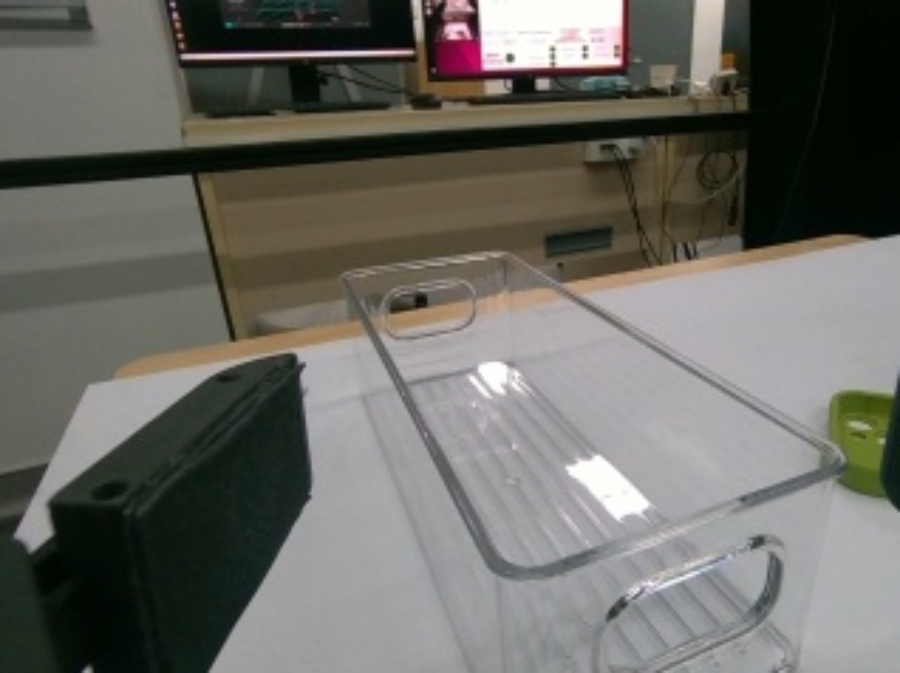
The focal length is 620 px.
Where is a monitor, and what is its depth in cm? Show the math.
Location: (519, 41)
Endpoints: (425, 46), (626, 46)
Apparent size = 626 - 425 = 201 px
Physical size ≈ 62.7 cm
Distance from the camera = focal length · physical size / apparent size = 620 · 62.7 / 201 = 193.4 cm
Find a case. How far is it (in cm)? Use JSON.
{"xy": [615, 490], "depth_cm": 27.2}
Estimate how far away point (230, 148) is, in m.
1.01
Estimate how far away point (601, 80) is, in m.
1.98
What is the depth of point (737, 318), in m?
0.46
